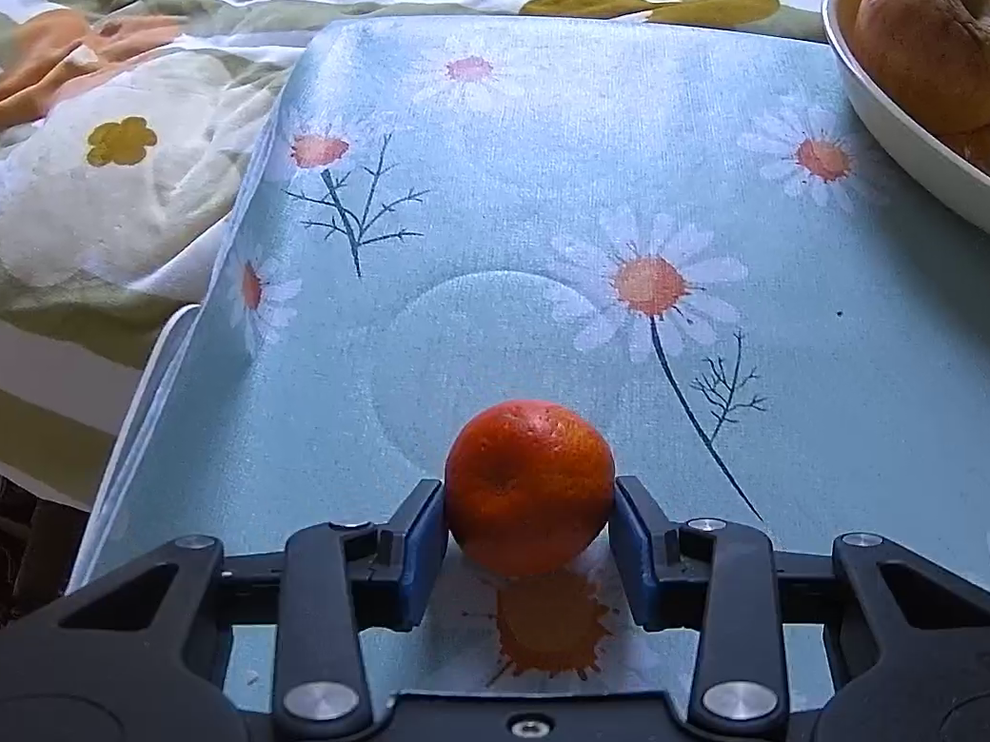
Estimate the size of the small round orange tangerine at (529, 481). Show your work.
True size ~ 3.7 cm
Edge pixels: (529, 400), (529, 577)
Size in pixels = 577 - 400 = 177 px
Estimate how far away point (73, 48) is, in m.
0.656
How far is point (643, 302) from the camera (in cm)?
20.9
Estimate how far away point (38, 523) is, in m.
0.729
